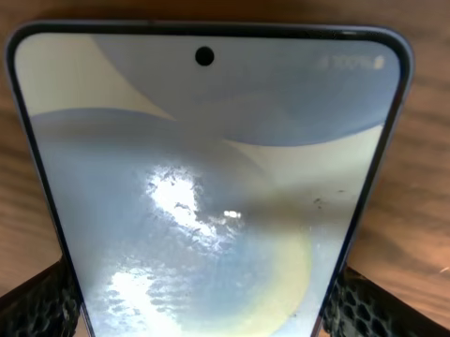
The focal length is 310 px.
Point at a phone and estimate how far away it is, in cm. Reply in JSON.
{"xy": [209, 126], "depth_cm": 6.2}
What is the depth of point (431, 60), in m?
0.062
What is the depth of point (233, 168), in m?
0.067
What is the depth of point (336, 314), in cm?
8.7
